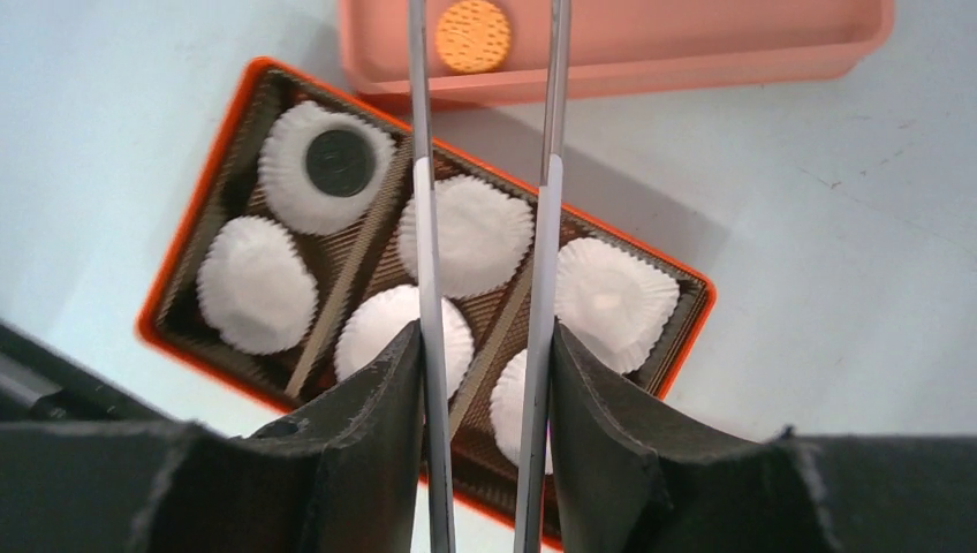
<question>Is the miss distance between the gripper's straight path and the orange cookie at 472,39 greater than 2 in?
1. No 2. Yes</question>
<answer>1</answer>
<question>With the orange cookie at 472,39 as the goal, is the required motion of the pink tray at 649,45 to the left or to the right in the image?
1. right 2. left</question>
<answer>2</answer>
